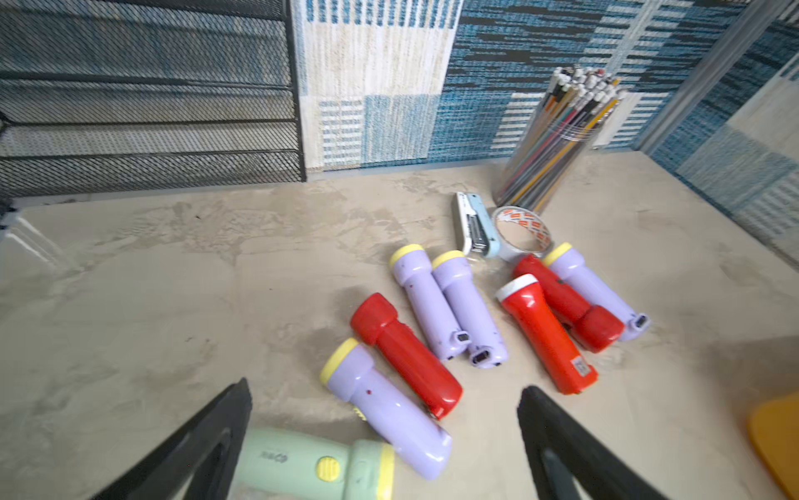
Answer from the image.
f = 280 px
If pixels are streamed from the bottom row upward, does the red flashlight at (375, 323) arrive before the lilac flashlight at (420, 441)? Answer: No.
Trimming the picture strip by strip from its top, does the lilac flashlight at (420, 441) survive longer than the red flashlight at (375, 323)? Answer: Yes.
